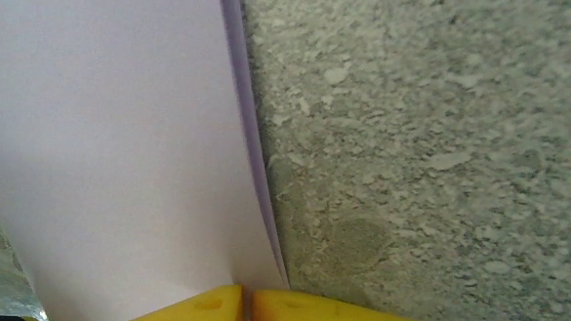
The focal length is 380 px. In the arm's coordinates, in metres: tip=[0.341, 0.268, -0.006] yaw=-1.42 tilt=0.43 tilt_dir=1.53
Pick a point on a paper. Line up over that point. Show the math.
Paper: pixel (97, 98)
Going straight down, the gripper lands at: (264, 298)
Offset right in the picture ≈ -0.039 m
Offset up in the picture ≈ 0.048 m
Picture right, in the arm's axes = (cos(yaw), sin(yaw)) = (cos(-1.42), sin(-1.42)) = (0.150, -0.989)
Picture up, in the arm's axes = (-sin(yaw), cos(yaw)) = (0.989, 0.150)
Move = offset right × picture right + offset up × picture up = -0.039 × (0.150, -0.989) + 0.048 × (0.989, 0.150) = (0.042, 0.046) m
Goal = tip + move = (0.341, 0.268) + (0.042, 0.046) = (0.383, 0.314) m
Distance to move = √(0.042² + 0.046²) = 0.062 m
Lined up before moving (within 0.02 m)? 0.062 ≥ 0.02, so no
